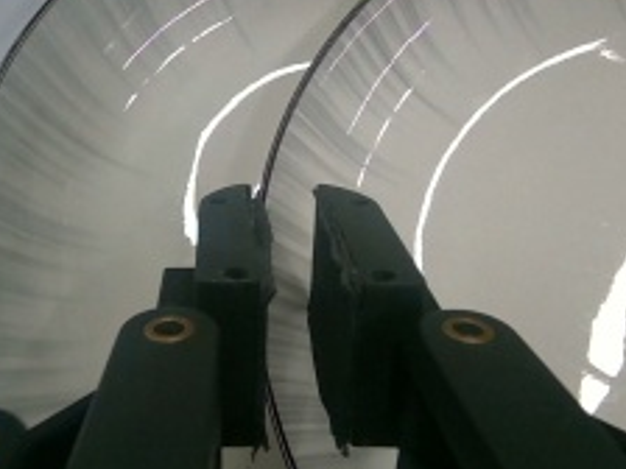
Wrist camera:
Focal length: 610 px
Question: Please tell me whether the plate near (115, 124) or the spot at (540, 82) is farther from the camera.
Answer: the spot at (540, 82)

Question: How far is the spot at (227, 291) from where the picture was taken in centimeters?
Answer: 8 cm

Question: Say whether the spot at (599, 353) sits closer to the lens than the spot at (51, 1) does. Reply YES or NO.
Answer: NO

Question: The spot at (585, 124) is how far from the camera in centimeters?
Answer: 17 cm

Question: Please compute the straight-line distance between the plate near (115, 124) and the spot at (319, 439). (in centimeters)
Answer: 8 cm

